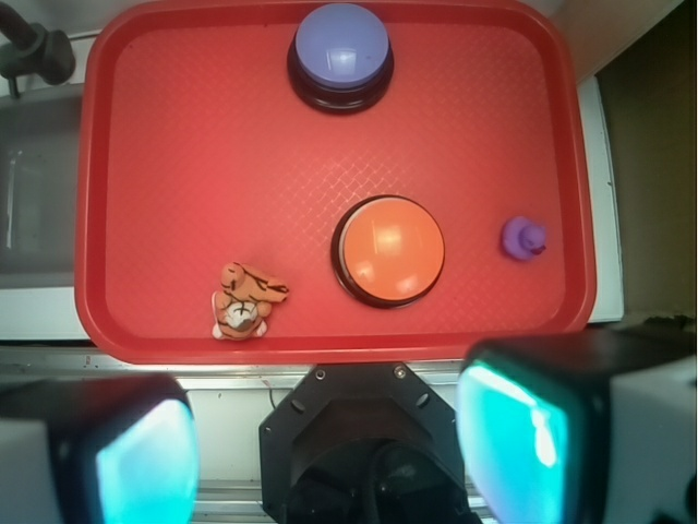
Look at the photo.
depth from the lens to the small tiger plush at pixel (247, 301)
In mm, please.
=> about 266 millimeters
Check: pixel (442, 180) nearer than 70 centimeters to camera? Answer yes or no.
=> yes
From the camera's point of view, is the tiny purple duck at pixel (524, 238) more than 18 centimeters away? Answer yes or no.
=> yes
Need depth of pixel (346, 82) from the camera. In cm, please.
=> about 26.2 centimeters
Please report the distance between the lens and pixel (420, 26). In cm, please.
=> about 30.3 centimeters
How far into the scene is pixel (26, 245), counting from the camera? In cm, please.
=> about 28.5 centimeters
